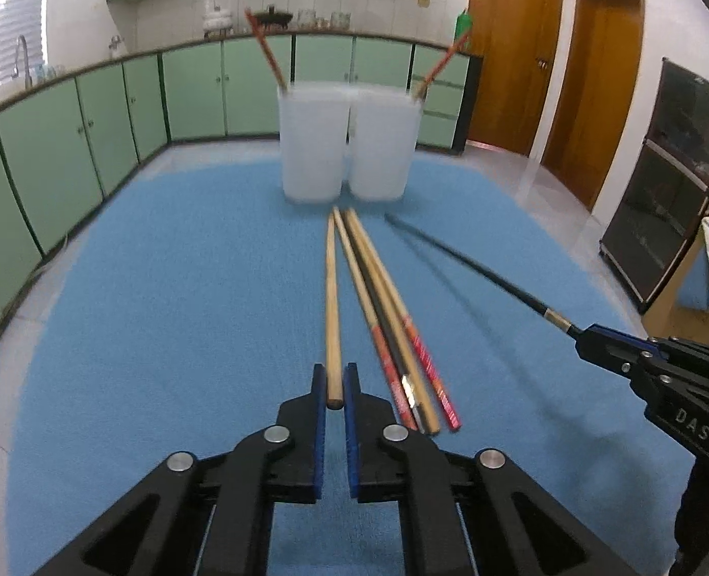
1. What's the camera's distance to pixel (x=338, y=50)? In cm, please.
Measured from the camera, pixel (x=338, y=50) is 148.8 cm away.
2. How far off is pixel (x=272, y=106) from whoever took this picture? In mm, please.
Pixel (x=272, y=106) appears at a camera distance of 1738 mm.
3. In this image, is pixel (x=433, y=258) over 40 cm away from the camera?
no
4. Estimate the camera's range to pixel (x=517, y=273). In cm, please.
Pixel (x=517, y=273) is at a depth of 28.6 cm.
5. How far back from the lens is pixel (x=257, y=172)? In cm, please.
Pixel (x=257, y=172) is at a depth of 38.2 cm.
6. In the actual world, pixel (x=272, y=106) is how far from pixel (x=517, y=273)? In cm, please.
Pixel (x=517, y=273) lies at a distance from pixel (x=272, y=106) of about 198.1 cm.
